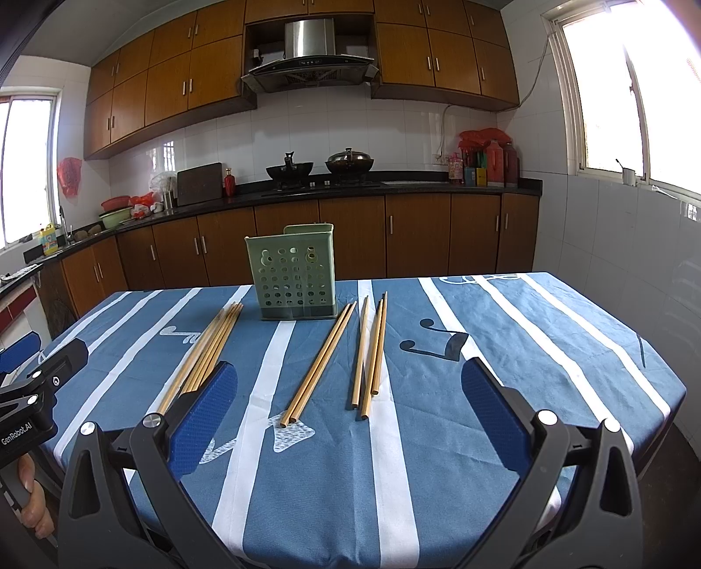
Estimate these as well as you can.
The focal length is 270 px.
Query: State how much farther from the camera point (177,186) is than point (339,188). Use m. A rough figure will do. Just the number.
Result: 0.3
Query: Depth check: is point (484,419) in front of point (235,96) from the camera's point of view? Answer yes or no.
Result: yes
Query: If you measured straight from point (235,96) to point (484,419) with a ruler, what would you get? Use m. A rough figure will do. Just the number.
Result: 2.0
Query: Give the 3D distance separating point (486,204) and point (339,188). Use m. A rough figure will do. Just the number.
Result: 0.9
